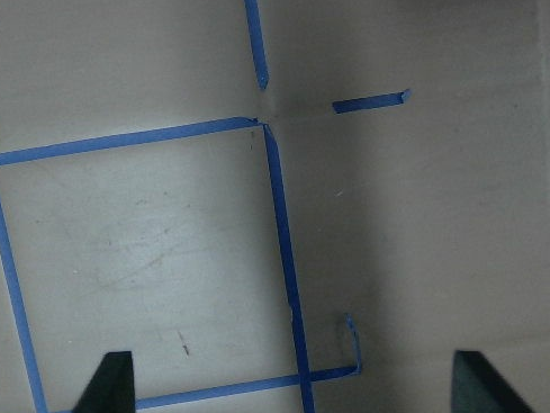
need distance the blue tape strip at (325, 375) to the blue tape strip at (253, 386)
Close to 6.7cm.

